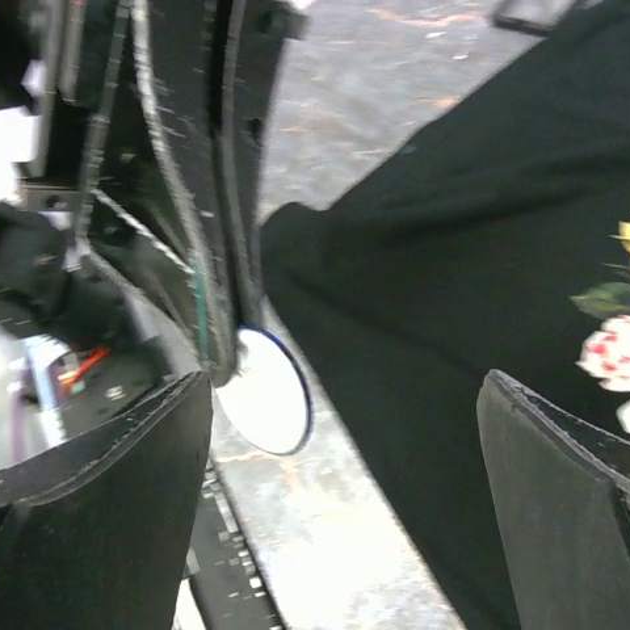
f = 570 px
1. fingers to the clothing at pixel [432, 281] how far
286 mm
